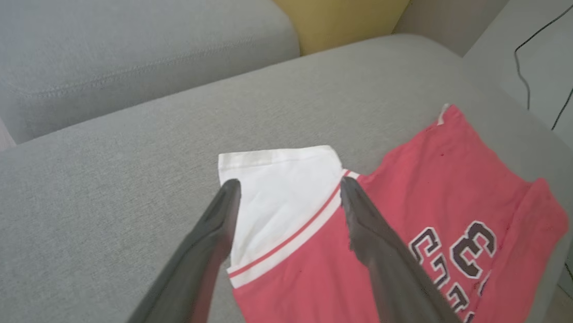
Query: Is it the case that the surface at (522, 225) is closer to the camera than the surface at (280, 14)?
Result: yep
Query: How far is the surface at (280, 14) away from the surface at (57, 157)?
Result: 0.518 m
Query: Less than 0.1 m from the camera: is that where the surface at (285, 230) is?
Result: nope
Query: How much is the distance from the surface at (142, 160) to the surface at (400, 80)?
Result: 0.422 m
Query: In this picture, how far from the camera is the surface at (400, 80)?
Result: 0.447 m
Query: How far would I have to move to get from the surface at (384, 172) to the surface at (522, 225) in a straight line?
Result: 0.200 m
Query: What's the camera's distance to the surface at (384, 172)?
Result: 0.303 m
Query: How far off is the surface at (142, 160) from whoever took this picture?
Result: 0.266 m
